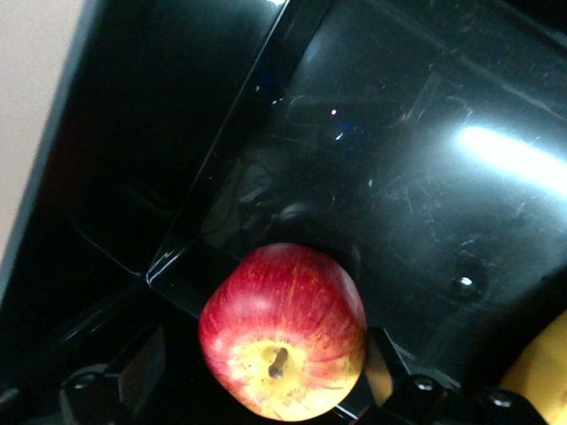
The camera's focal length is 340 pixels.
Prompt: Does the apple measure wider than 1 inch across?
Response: Yes.

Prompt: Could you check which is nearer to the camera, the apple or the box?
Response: The apple.

